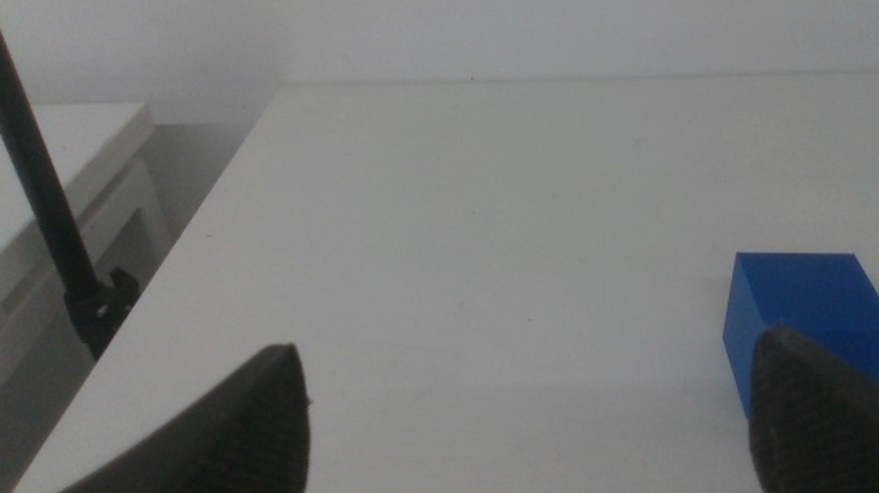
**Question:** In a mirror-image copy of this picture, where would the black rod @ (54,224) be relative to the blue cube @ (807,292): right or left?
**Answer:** right

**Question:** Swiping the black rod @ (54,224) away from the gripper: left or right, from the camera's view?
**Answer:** left

